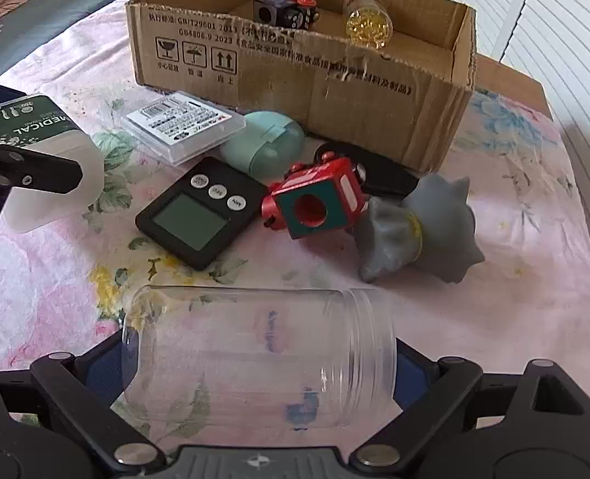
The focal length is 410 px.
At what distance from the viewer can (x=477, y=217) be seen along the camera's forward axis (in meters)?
0.263

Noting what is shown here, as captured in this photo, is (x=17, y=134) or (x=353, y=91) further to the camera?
(x=353, y=91)

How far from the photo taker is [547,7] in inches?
20.90

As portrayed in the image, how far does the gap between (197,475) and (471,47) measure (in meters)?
0.318

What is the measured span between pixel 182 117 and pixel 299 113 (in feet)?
0.261

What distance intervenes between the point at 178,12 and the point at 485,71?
1.172 ft

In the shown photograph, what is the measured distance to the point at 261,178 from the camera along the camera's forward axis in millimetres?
250

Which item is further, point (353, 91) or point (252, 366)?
point (353, 91)

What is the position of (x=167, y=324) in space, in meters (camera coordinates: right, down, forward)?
(-0.036, 0.024, 0.111)

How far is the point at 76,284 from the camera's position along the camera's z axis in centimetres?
19.5

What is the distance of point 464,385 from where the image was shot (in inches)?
3.09

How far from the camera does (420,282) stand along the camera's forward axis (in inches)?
8.83

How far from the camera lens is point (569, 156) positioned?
48.4 centimetres

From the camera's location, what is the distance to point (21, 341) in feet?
0.554

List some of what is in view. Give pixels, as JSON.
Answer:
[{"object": "clear jar", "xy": [256, 353]}]

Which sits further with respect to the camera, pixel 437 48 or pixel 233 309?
pixel 437 48

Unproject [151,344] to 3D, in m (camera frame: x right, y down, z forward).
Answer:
(-0.040, 0.030, 0.108)

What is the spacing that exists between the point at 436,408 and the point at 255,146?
0.665 ft
